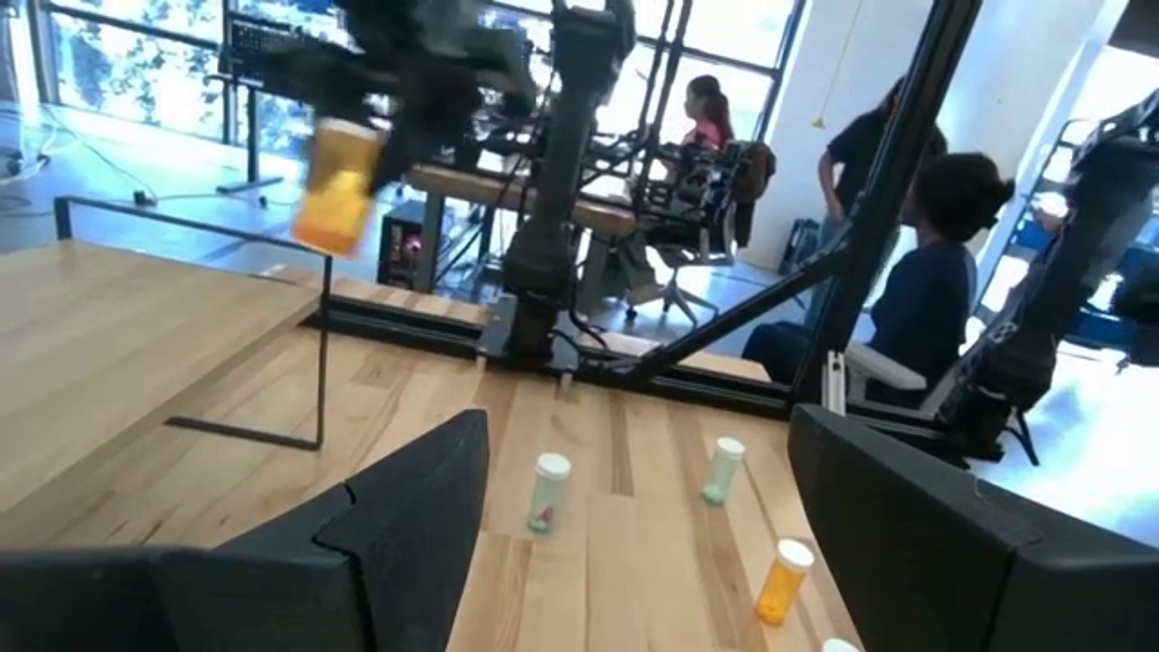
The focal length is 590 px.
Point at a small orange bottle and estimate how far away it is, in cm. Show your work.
Position in the image: (348, 143)
Opposite edges: (324, 252), (354, 124)
Span in the image = √((354 - 324)² + (252 - 124)²) = 131 px
Actual span ≈ 7.2 cm
Distance from the camera = focal length × actual span / span in the image = 590 × 7.2 / 131 = 32.4 cm
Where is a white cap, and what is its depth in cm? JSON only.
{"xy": [553, 468], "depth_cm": 45.5}
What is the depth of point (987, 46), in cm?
378.0
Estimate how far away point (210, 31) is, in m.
3.780
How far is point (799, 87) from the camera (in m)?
4.200
